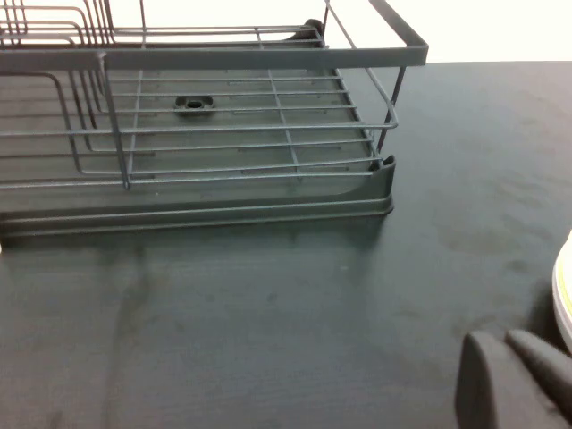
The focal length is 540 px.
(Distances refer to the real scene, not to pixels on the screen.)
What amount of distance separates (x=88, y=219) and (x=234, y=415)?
6.99 inches

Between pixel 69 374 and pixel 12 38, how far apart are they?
386 millimetres

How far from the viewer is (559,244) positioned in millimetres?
388

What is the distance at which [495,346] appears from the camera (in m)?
0.106

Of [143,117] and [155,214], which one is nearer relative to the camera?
[155,214]

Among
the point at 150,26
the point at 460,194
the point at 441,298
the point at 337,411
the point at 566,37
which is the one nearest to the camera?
the point at 337,411

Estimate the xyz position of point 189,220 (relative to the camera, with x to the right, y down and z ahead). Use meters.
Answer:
(-0.066, -0.004, 0.378)

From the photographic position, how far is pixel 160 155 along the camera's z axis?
0.421m

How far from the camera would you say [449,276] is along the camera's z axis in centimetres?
35.5

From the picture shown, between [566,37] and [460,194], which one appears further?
[566,37]

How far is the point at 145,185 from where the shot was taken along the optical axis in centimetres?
39.9

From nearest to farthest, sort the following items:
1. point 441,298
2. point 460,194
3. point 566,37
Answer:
point 441,298 → point 460,194 → point 566,37

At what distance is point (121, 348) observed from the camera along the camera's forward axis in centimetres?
29.7

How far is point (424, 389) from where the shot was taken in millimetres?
290

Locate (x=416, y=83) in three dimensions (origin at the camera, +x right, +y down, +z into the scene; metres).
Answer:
(0.136, -0.148, 0.564)

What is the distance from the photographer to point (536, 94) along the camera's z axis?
1.869 feet

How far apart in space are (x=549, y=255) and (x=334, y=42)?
1.120 feet

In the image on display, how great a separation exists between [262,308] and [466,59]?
492mm

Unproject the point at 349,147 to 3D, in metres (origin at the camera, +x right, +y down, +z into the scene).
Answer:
(0.053, -0.066, 0.446)

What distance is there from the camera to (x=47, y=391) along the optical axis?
0.903 ft

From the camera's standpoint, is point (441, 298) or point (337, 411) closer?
point (337, 411)

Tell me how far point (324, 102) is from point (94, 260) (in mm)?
266

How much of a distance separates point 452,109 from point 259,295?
1.011ft
